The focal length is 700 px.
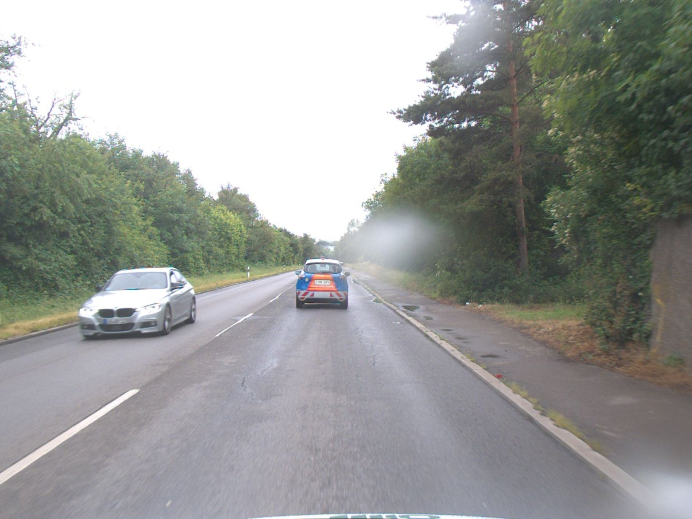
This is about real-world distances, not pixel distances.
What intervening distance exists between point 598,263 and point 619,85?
11.6ft

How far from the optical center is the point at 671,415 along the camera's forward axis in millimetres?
6490

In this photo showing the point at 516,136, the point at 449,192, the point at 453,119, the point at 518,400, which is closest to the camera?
the point at 518,400

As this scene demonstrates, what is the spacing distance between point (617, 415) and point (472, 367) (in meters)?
3.30

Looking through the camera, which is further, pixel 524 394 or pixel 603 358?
pixel 603 358

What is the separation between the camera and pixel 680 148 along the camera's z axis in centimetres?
809

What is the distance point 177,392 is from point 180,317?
7.99 meters

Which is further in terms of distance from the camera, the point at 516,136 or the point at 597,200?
the point at 516,136

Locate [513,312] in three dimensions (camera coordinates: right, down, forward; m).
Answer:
(4.21, 1.27, 17.54)

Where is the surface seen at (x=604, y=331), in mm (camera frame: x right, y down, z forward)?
(3819, 1020, 10299)

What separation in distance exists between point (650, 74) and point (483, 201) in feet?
40.2

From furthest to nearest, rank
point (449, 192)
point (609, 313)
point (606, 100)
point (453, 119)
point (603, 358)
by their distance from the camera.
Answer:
point (453, 119), point (449, 192), point (609, 313), point (603, 358), point (606, 100)

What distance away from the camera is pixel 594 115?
29.1ft

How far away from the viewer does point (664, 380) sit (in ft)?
26.3

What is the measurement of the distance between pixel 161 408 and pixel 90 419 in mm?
773

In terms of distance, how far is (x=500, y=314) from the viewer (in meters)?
17.8

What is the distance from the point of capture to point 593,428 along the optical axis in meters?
6.17

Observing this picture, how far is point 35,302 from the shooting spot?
23327mm

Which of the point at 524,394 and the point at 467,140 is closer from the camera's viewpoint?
the point at 524,394

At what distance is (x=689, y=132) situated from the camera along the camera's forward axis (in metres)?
7.85

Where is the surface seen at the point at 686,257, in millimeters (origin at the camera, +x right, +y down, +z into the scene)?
(4187, -26, 8586)

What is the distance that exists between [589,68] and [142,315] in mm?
10155

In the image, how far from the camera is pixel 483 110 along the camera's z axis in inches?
876
